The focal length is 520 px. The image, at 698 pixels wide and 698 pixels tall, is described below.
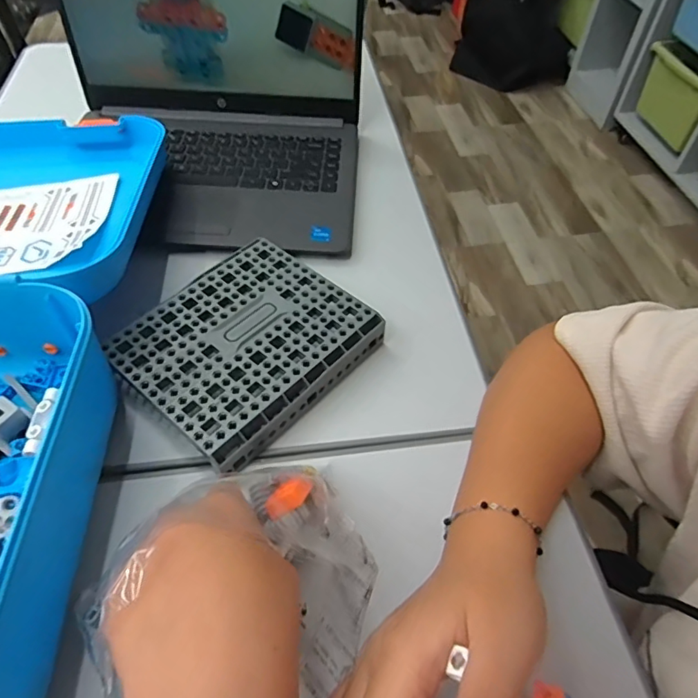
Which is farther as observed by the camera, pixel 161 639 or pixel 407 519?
pixel 407 519

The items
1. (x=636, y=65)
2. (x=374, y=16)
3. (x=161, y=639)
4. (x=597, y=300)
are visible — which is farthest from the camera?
(x=374, y=16)

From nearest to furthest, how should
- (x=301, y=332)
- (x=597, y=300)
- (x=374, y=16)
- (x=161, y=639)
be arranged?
(x=161, y=639)
(x=301, y=332)
(x=597, y=300)
(x=374, y=16)

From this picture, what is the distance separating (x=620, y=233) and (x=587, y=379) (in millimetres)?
1224

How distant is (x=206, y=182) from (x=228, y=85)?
0.140 meters

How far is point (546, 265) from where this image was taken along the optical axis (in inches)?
53.17

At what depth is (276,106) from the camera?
60.7 cm

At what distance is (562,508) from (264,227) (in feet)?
1.144

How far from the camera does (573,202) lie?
4.852 ft

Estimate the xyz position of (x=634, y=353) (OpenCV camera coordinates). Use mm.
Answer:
(173, 3, 314)

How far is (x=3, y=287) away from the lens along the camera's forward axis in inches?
13.19

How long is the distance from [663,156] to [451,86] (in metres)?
0.799

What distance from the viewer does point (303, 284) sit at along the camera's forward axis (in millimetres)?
429

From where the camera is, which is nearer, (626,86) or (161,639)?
(161,639)

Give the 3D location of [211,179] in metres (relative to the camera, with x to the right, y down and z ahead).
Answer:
(-0.143, -0.176, 0.536)

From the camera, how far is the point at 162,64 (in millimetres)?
576

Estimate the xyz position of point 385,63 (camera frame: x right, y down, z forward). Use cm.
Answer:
(14.5, -111.6, 202.8)

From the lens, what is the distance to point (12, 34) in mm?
1475

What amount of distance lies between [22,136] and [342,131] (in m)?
0.333

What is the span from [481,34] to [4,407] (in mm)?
2089

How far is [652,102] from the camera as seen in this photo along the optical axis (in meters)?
1.475

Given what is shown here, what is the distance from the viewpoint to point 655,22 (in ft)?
4.652

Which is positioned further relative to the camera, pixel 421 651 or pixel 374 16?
pixel 374 16
